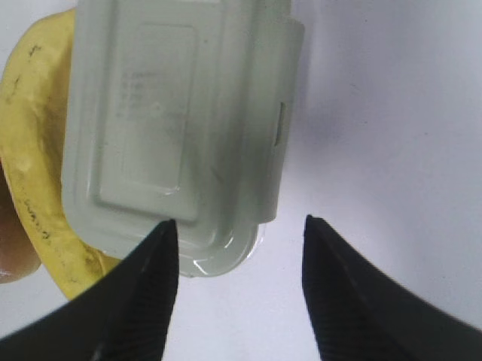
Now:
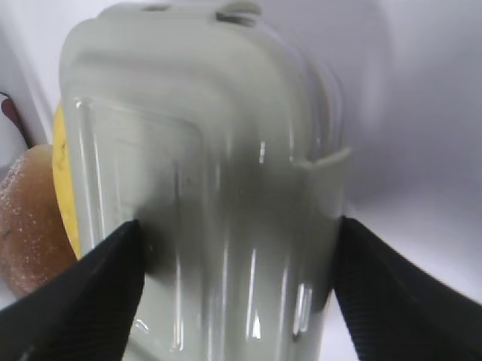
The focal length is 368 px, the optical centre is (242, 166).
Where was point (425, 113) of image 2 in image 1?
[310, 45]
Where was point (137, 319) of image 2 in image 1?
[125, 181]
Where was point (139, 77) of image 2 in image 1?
out of view
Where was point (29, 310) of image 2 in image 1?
on the gripper
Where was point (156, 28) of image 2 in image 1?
out of view
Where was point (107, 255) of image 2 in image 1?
on the gripper
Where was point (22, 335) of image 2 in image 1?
on the gripper
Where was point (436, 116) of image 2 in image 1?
[316, 47]
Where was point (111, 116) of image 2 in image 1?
[124, 17]
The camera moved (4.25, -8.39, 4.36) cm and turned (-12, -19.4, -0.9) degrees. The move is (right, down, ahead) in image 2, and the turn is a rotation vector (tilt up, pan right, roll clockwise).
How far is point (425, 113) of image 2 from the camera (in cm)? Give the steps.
Match in image 1: (310, 45)
Lens distortion: small
Without the rotation = (310, 45) rotated by (12, 19.4, 0.9) degrees = (474, -72)
Parallax in y = -72 − 113 = -185 px
Pixels from centre = -72 − 166 = -238 px
Depth = (focal length × move down − pixels from centre × move ahead) ÷ parallax = (368 × (-8.39) − (-238) × 4.36) ÷ (-185) = (-3087.52 − (-1037.68)) ÷ (-185) = -2049.84 ÷ (-185) = 11.1 cm
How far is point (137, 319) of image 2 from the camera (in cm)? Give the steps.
Match in image 1: (125, 181)
Lens distortion: small
Without the rotation = (125, 181) rotated by (12, 19.4, 0.9) degrees = (253, 103)
Parallax in y = 103 − 319 = -216 px
Pixels from centre = 103 − 166 = -63 px
Depth = (focal length × move down − pixels from centre × move ahead) ÷ parallax = (368 × (-8.39) − (-63) × 4.36) ÷ (-216) = (-3087.52 − (-274.68)) ÷ (-216) = -2812.84 ÷ (-216) = 13.0 cm
